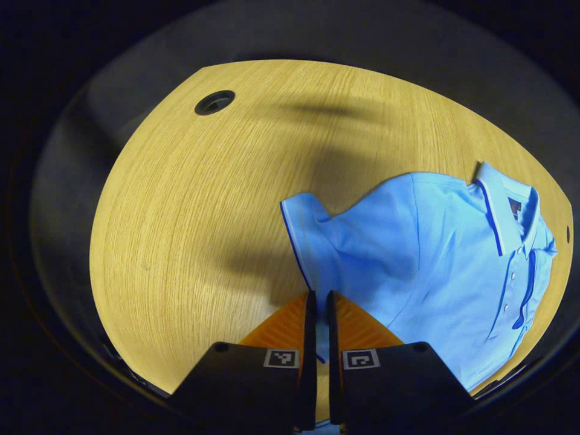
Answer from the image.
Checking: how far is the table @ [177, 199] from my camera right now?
175 mm
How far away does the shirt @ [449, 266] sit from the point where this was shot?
125 mm
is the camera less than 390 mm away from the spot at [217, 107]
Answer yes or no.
yes
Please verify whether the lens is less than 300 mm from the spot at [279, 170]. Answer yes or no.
yes
